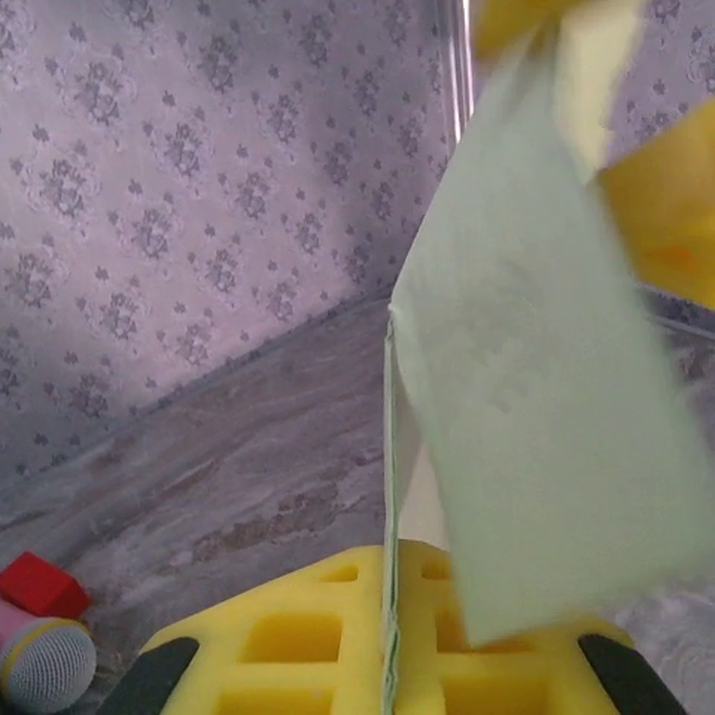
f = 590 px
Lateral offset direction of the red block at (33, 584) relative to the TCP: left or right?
Easy: left.
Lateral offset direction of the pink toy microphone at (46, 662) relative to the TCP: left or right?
Easy: left.
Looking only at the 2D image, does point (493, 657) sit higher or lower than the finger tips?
Point (493, 657) is lower in the 2D image.
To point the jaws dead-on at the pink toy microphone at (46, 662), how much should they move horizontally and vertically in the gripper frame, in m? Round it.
It's 0.19 m to the left and 0.23 m down.
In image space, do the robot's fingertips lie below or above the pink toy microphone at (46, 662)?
The robot's fingertips appear above the pink toy microphone at (46, 662) in the picture.
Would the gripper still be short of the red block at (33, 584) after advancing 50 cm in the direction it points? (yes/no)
No.
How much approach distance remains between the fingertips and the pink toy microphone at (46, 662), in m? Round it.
0.16 m.
